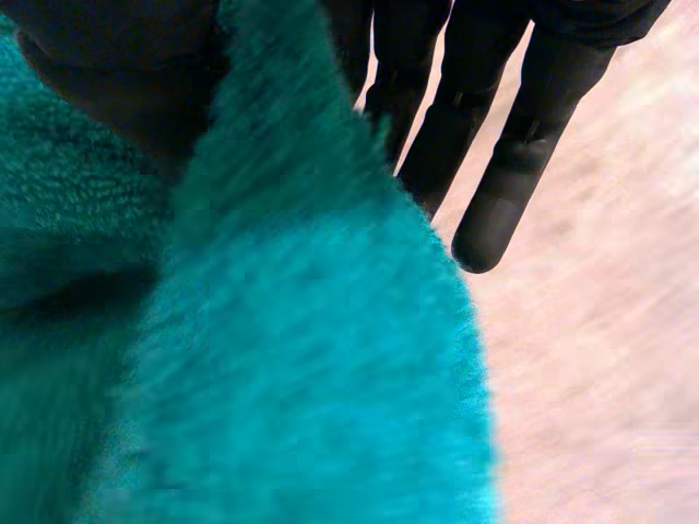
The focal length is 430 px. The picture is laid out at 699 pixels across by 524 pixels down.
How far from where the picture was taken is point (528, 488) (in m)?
0.571

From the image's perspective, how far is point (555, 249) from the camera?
0.574 meters

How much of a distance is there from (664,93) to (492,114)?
8.18 inches

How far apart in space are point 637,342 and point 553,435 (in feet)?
0.527

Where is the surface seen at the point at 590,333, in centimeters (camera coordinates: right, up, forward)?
(31.7, -9.7, 55.5)

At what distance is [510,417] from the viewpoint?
58.3 centimetres

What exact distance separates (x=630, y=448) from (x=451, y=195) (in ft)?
1.303

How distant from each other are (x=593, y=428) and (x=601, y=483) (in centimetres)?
6.8

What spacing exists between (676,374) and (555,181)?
0.920 ft

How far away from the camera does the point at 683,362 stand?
0.519m

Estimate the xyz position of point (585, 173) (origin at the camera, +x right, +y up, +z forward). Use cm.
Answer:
(31.8, 11.3, 56.6)

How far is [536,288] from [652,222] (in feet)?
0.527

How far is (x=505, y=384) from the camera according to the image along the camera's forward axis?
588 mm

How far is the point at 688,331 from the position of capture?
51.8 centimetres

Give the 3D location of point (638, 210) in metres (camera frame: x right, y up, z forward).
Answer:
(0.372, 0.062, 0.543)

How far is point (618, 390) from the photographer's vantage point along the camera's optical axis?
0.541 m

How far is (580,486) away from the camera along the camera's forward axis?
0.550 meters

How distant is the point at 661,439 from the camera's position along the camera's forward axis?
20.58 inches
